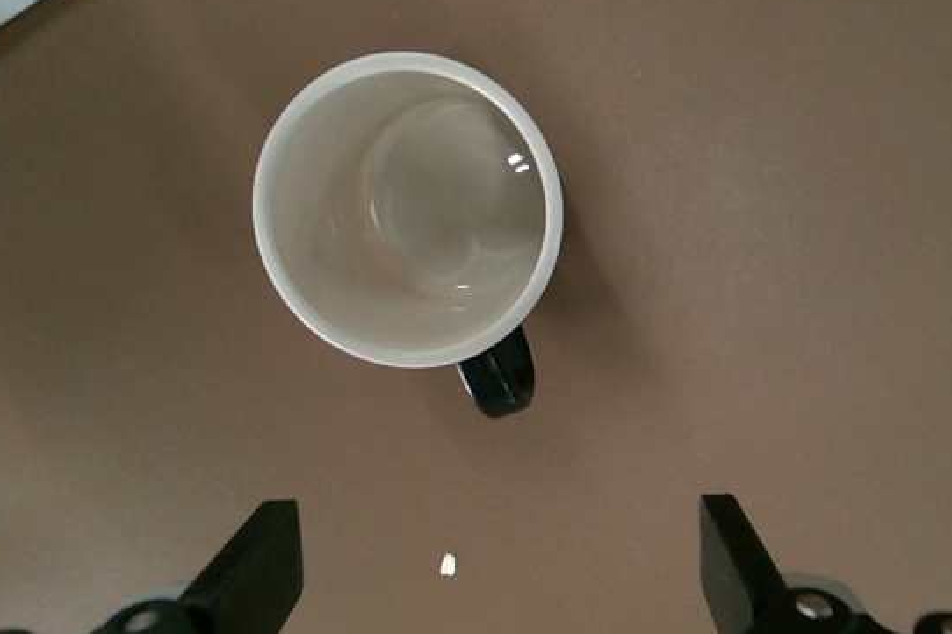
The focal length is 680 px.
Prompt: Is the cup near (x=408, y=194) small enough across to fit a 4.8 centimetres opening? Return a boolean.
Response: False

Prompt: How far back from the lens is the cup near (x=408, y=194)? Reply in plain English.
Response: Roughly 29.2 centimetres.

